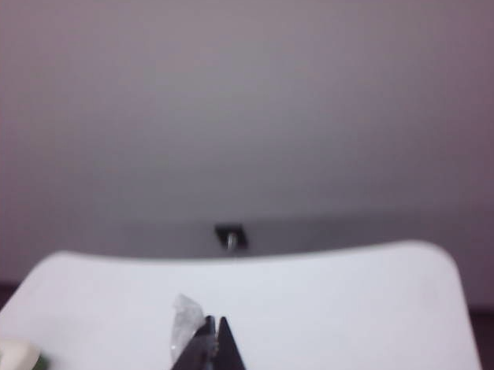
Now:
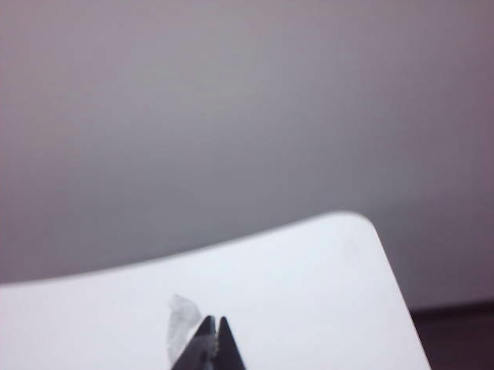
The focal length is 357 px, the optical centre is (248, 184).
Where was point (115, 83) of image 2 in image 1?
[201, 58]
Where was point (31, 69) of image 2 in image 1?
[121, 38]
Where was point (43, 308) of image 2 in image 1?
[137, 280]
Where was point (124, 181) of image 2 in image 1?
[201, 150]
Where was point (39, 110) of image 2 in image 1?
[126, 78]
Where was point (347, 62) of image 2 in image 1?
[457, 54]
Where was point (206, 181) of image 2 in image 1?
[279, 158]
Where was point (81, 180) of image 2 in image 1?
[161, 144]
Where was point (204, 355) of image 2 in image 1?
on the gripper
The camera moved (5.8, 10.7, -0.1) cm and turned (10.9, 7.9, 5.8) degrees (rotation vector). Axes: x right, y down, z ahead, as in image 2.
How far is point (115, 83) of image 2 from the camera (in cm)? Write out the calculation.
Same point in image 1: (201, 58)
Lens distortion: small
Corrected for the turn = (201, 58) rotated by (-10.9, -7.9, -5.8) degrees = (144, 135)
Parallax in y = 135 − 83 = 52 px
Pixels from centre = 135 − 184 = -49 px
Depth = (focal length × move down − pixels from centre × move ahead) / parallax = (357 × 10.7 − (-49) × (-0.1)) / 52 = (3819.9 − 4.9) / 52 = 3815 / 52 = 73.4 cm
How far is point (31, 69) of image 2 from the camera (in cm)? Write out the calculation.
Same point in image 1: (121, 38)
Lens distortion: small
Corrected for the turn = (121, 38) rotated by (-10.9, -7.9, -5.8) degrees = (60, 122)
Parallax in y = 122 − 69 = 53 px
Pixels from centre = 122 − 184 = -62 px
Depth = (focal length × move down − pixels from centre × move ahead) / parallax = (357 × 10.7 − (-62) × (-0.1)) / 53 = (3819.9 − 6.2) / 53 = 3813.7 / 53 = 72.0 cm
